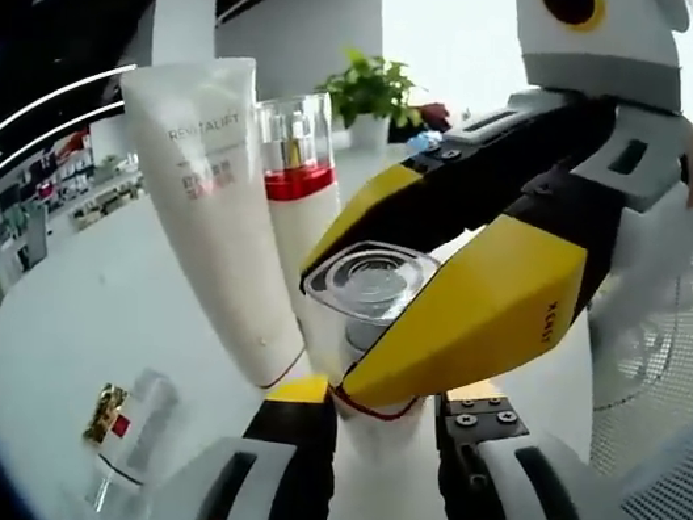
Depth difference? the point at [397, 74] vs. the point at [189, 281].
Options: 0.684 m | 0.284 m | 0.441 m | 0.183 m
0.684 m
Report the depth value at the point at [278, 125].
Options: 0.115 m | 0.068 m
0.115 m
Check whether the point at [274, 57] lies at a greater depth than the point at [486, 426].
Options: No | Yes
Yes
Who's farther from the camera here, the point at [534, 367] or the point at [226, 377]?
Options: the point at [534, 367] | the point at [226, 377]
the point at [226, 377]
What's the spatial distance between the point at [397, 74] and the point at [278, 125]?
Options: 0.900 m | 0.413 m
0.900 m
